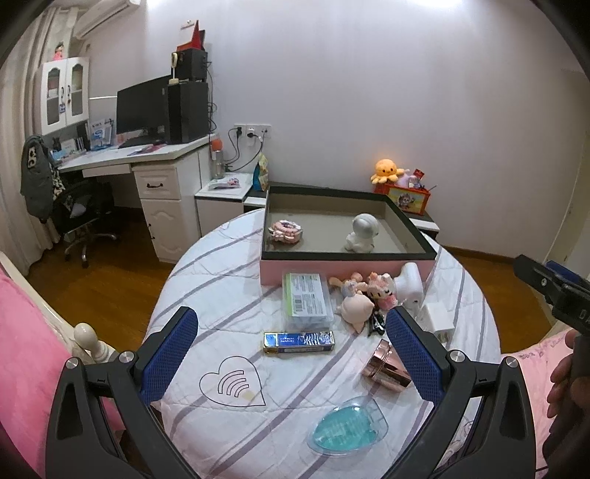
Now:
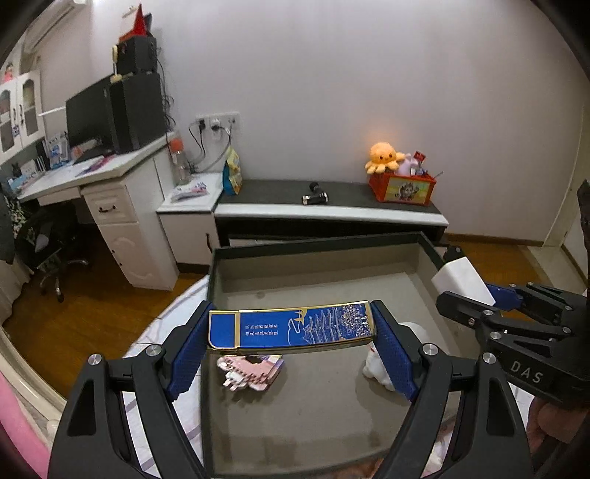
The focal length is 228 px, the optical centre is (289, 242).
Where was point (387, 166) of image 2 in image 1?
[388, 178]
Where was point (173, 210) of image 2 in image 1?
[209, 196]
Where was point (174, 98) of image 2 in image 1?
[217, 106]
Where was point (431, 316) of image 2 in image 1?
[390, 237]
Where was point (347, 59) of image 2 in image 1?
[362, 88]
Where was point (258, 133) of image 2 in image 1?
[285, 144]
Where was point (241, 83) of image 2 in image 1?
[275, 101]
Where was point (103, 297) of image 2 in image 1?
[129, 266]
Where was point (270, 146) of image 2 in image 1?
[294, 156]
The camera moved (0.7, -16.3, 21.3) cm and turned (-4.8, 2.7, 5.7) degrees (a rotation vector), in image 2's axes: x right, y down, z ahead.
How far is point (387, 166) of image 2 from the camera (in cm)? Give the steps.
Same point in image 1: (388, 178)
Lens distortion: too large to triangulate
Depth by eye ~ 99.2 cm
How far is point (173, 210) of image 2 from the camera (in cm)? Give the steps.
Same point in image 1: (209, 196)
Lens distortion: too large to triangulate
Depth by eye ~ 95.2 cm
